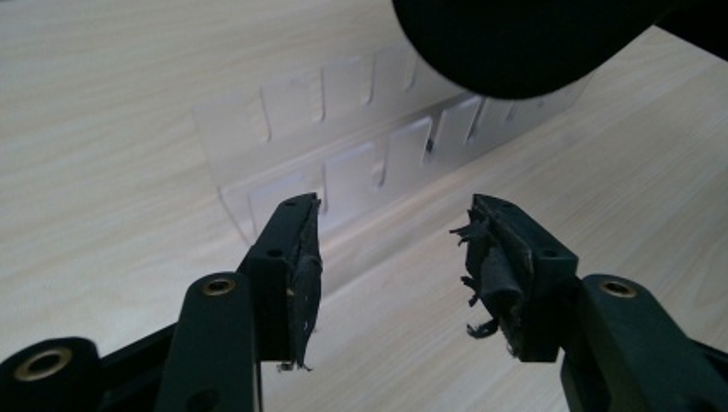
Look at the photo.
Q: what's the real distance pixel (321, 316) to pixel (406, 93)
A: about 17.2 cm
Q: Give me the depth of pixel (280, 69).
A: about 33.3 cm
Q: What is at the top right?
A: A dark, rounded black object
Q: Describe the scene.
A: Two black gripper fingers with frayed, peeling pads reach in from the bottom of the view. Beyond them, a transparent plastic piece with rows of slots lies on a light wood-grain surface. A dark, rounded shape covers part of the upper right.
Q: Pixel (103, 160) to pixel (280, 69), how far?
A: about 16.0 cm
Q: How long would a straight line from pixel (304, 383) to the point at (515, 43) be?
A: about 20.9 cm
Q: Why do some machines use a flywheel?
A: A flywheel stores rotational energy and helps keep the machine's speed steady.
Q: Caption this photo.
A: A robot gripper with worn black fingertips is open above a pale wood-grain surface holding a clear slotted plastic piece.
